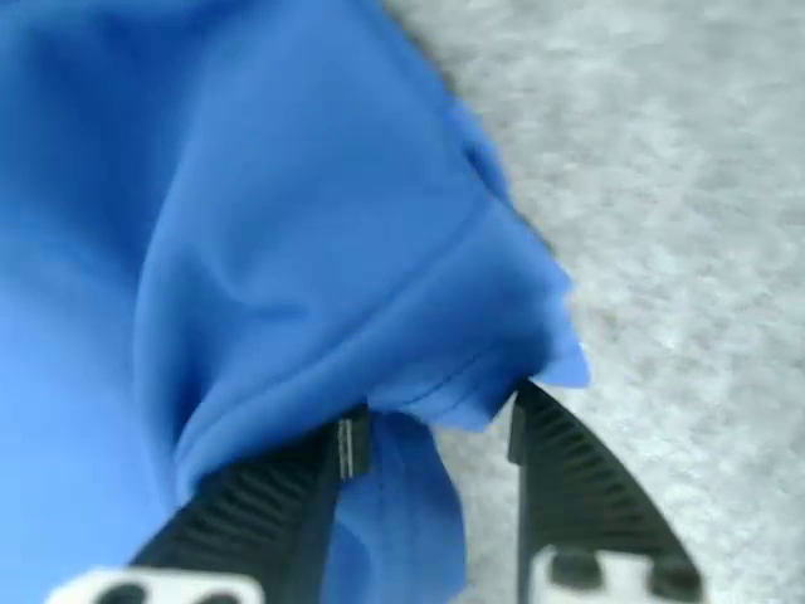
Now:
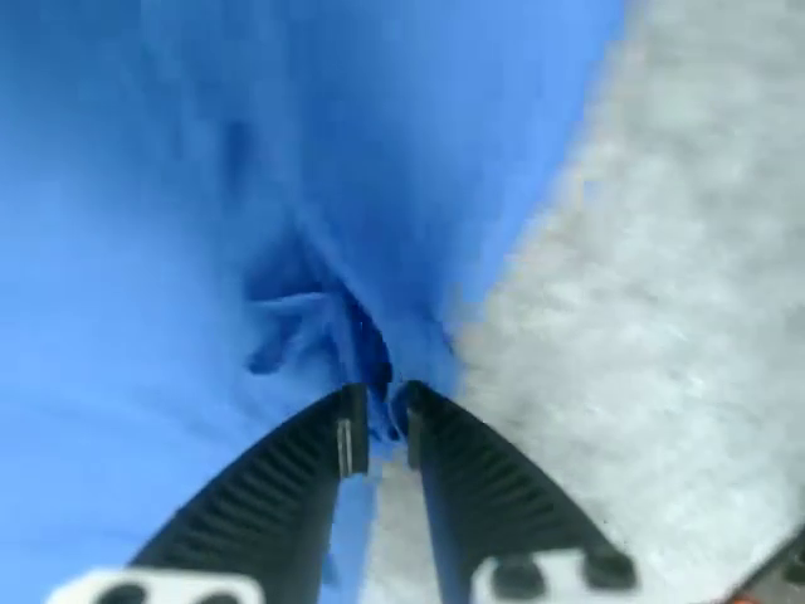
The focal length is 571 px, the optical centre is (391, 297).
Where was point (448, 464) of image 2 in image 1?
on the gripper
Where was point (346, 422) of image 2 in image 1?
on the gripper
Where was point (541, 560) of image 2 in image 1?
on the gripper
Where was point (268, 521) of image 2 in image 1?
on the gripper
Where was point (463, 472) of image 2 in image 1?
on the gripper
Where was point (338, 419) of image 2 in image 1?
on the gripper
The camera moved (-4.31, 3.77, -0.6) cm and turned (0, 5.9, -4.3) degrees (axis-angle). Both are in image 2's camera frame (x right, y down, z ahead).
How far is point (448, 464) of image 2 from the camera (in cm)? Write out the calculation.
In image 1: it moves with the camera, so can't triangulate
Depth ≈ 10.4 cm
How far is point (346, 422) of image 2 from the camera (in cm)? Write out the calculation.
In image 1: it moves with the camera, so can't triangulate
Depth ≈ 12.0 cm
